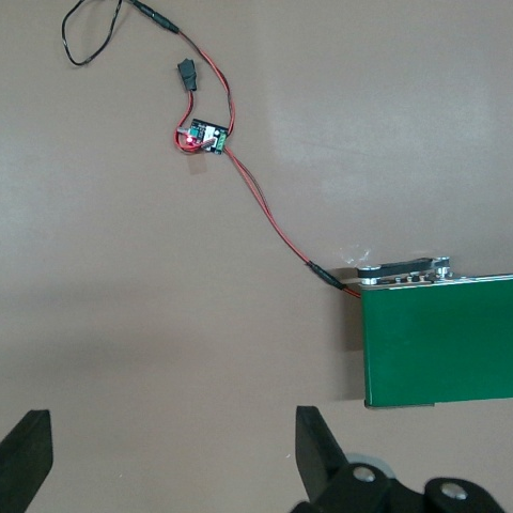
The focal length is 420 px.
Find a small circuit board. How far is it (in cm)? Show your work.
Location: (202, 130)
Edge pixels: (188, 131), (225, 142)
Size in the image = √((225 − 188)² + (142 − 131)²) = 39 px
Physical size ≈ 5.1 cm
Distance from the camera = focal length × physical size ÷ size in the image = 420 × 5.1 ÷ 39 = 54.9 cm
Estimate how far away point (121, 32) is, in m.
0.543
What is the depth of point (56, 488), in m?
0.624
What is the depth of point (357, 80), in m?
0.537
